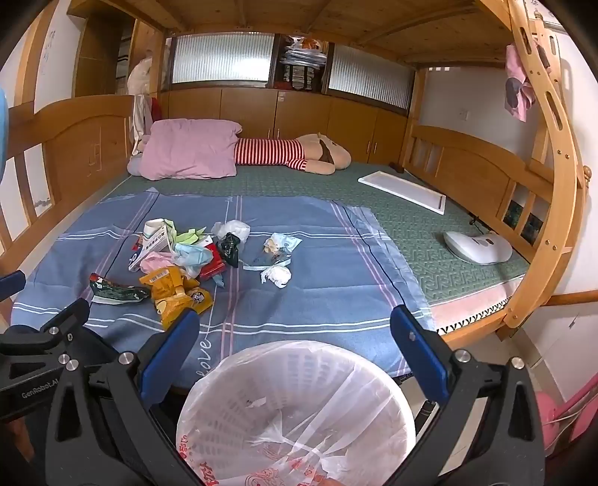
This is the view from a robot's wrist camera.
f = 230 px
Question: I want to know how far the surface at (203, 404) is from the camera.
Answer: 22.5 cm.

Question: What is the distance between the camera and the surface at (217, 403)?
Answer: 25.2 cm.

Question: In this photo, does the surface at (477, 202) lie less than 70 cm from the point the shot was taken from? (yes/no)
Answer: No.

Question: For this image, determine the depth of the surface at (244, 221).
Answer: 67.1 cm.

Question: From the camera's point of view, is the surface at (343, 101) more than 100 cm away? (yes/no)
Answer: Yes.

